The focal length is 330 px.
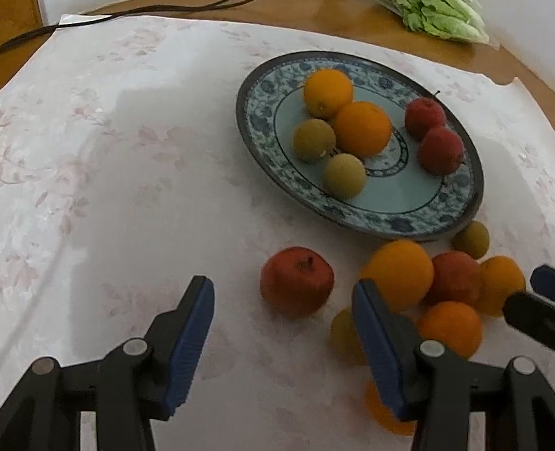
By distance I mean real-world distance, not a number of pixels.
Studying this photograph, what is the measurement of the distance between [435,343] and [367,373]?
0.225 ft

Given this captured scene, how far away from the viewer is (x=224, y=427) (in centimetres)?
11.4

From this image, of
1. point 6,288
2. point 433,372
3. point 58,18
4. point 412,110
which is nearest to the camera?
point 433,372

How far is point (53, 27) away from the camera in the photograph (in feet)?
0.803

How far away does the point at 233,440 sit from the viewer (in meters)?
0.111

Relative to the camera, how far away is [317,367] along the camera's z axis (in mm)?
134

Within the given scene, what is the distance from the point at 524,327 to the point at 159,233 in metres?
0.184

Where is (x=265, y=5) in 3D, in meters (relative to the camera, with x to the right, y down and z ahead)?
(-0.016, -0.268, 0.334)

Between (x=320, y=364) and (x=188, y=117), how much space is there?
0.165 meters

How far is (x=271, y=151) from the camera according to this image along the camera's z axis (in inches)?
7.17

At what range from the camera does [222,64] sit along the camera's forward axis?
0.240 meters

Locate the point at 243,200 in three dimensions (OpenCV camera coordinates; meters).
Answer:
(-0.018, -0.013, 0.173)

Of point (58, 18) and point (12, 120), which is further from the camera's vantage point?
point (58, 18)

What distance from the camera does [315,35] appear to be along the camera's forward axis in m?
0.303

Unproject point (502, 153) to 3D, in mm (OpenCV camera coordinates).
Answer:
(208, -63, 245)

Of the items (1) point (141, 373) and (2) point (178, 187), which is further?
(2) point (178, 187)

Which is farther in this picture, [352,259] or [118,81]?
[118,81]

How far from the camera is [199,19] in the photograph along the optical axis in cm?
28.7

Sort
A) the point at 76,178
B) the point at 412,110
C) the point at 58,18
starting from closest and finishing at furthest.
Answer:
the point at 76,178
the point at 412,110
the point at 58,18

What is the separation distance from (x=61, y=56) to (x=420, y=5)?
47.5cm

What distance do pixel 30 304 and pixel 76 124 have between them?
0.401ft

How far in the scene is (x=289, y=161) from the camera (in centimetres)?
18.5

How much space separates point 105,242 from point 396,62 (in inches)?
12.46
